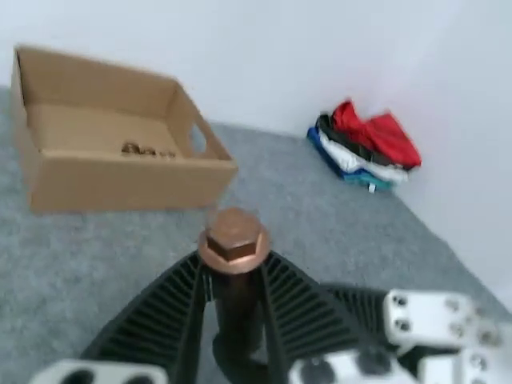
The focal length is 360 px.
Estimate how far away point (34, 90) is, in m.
0.408
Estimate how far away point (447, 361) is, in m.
0.118
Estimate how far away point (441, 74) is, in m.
0.674
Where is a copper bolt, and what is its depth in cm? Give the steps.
Position in the image: (234, 243)
Edges: (213, 269), (256, 217)
Size in the image = sqrt((256 - 213)**2 + (269 - 217)**2) = 67 px
True size ~ 2.1 cm
Depth = focal length * true size / size in the image = 360 * 2.1 / 67 = 11.3 cm
